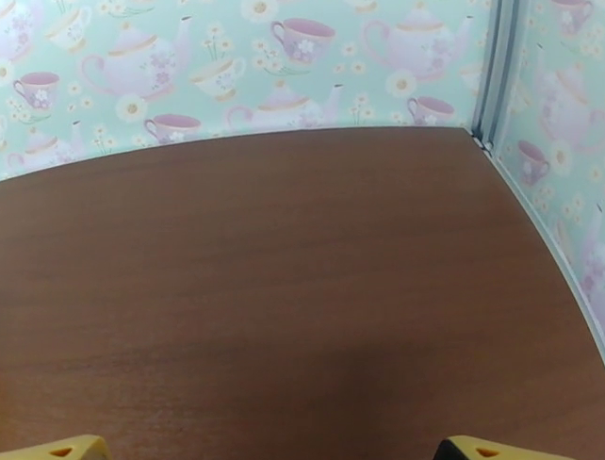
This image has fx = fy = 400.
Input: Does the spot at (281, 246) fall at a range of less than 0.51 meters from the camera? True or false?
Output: True.
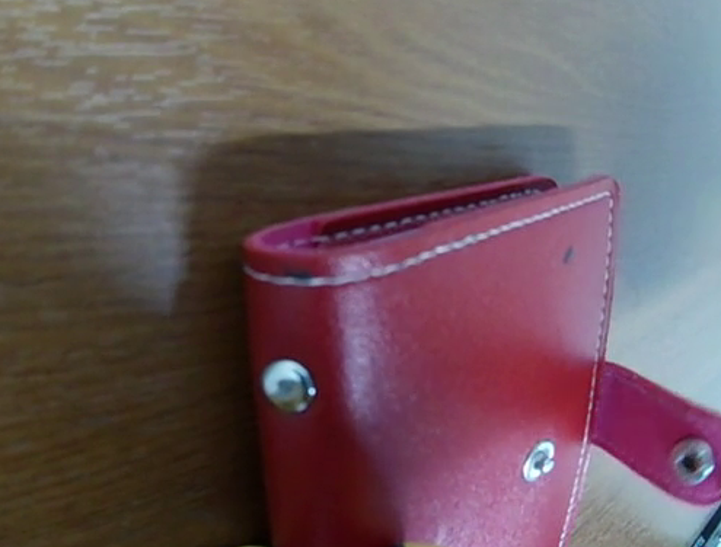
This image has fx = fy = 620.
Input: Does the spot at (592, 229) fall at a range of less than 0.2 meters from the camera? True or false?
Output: True.
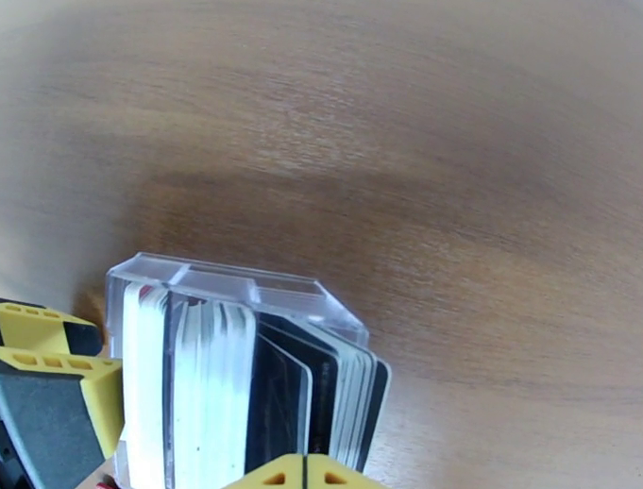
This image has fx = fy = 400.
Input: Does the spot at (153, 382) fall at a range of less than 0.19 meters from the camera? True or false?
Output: True.
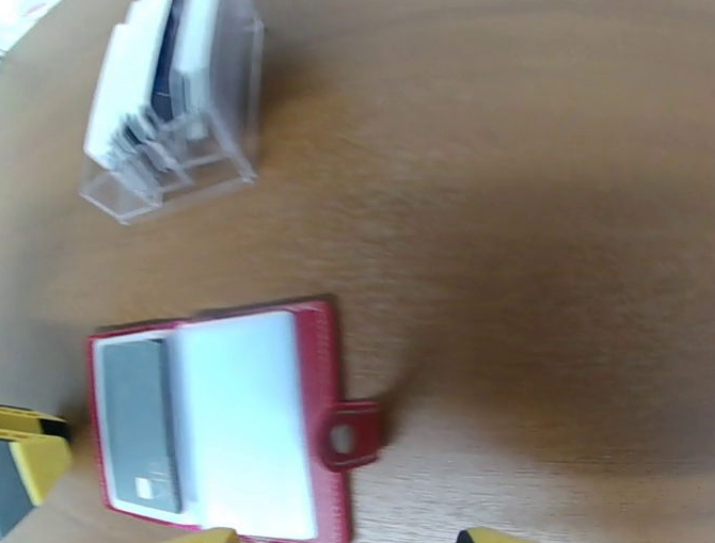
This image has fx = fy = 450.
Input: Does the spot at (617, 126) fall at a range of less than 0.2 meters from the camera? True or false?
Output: True.
